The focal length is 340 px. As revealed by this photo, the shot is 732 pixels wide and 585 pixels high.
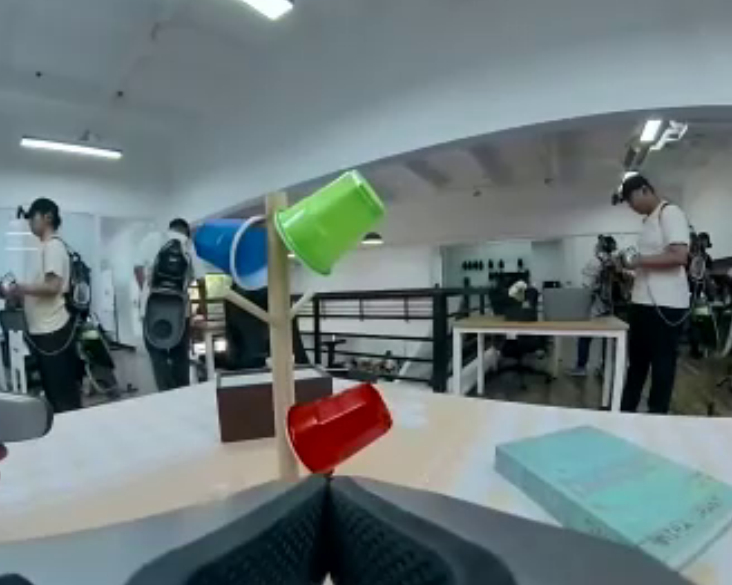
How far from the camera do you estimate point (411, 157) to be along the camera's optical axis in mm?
3230

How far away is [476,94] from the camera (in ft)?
8.96

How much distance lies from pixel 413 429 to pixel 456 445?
90mm

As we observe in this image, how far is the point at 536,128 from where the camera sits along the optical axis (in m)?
2.60

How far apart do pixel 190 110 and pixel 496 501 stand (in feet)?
18.35

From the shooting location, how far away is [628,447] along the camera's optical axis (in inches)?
14.20

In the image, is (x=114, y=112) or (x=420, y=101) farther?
(x=114, y=112)

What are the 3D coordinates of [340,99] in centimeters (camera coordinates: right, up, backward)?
(-24.1, 208.4, -338.2)

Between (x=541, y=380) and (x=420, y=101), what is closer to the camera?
(x=420, y=101)

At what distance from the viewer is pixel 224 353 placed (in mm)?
2916

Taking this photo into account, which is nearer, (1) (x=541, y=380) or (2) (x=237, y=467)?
(2) (x=237, y=467)

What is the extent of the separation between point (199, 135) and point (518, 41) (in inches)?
172.15

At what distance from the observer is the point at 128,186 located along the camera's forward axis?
4.73m

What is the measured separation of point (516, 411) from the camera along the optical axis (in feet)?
2.06

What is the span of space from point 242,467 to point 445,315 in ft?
8.72

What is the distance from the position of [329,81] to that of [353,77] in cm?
31.1

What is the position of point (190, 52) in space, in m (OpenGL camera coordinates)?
(-1.953, 2.835, -3.170)

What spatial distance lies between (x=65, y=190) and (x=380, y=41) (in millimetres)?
4999

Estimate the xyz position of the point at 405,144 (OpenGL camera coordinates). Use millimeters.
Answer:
(388, 1416, -3113)

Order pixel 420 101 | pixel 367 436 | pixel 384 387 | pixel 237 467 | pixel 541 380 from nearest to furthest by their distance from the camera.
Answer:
pixel 367 436 → pixel 237 467 → pixel 384 387 → pixel 420 101 → pixel 541 380

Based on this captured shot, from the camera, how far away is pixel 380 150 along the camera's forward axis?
3.25 metres

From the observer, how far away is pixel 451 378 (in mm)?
2998

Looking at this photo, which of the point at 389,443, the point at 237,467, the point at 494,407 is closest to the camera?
the point at 237,467
